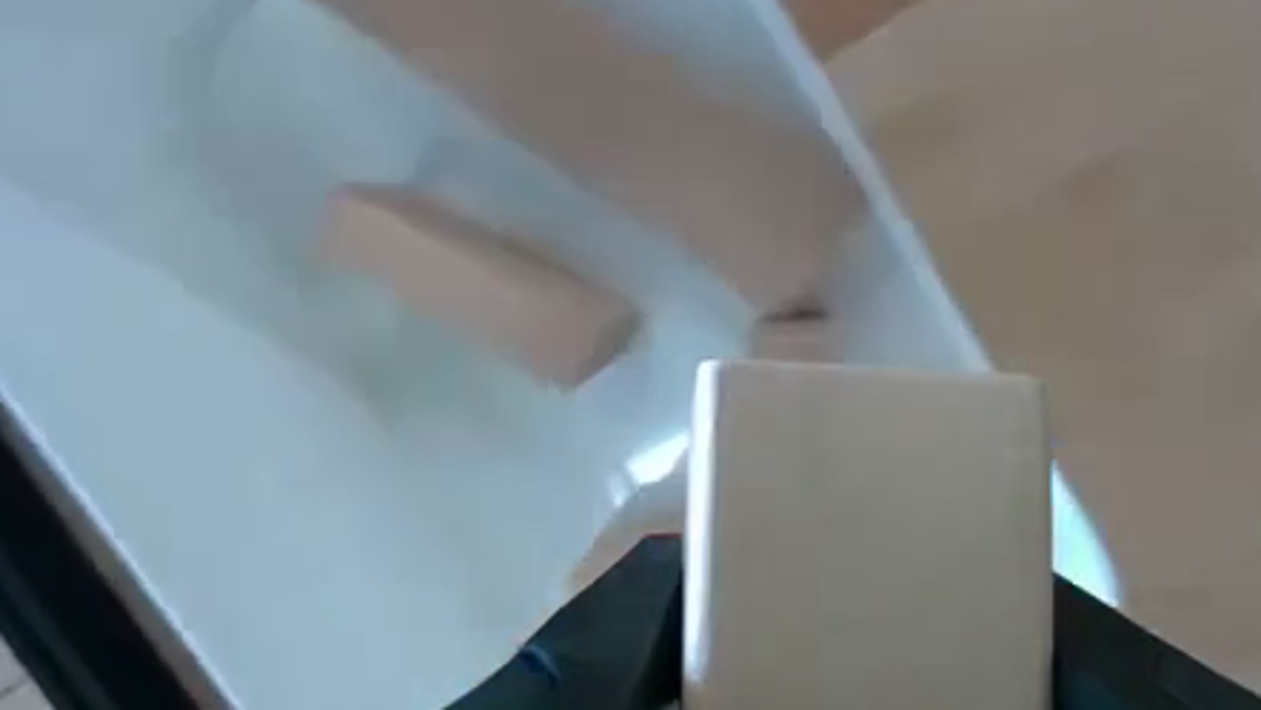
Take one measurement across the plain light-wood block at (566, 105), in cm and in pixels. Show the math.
Real span ≈ 3.1 cm
Opposite edges: (535, 149), (621, 28)
Span in the image = √((621 - 535)² + (149 - 28)²) = 148 px
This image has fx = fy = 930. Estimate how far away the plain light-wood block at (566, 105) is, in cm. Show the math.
Distance = focal length · real span / span in the image = 930 · 3.1 / 148 = 19.5 cm
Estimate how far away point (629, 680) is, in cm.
7.1
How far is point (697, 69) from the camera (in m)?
0.19
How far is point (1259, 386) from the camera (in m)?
0.19
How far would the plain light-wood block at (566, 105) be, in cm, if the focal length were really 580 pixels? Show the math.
Distance = focal length · real span / span in the image = 580 · 3.1 / 148 = 12.1 cm
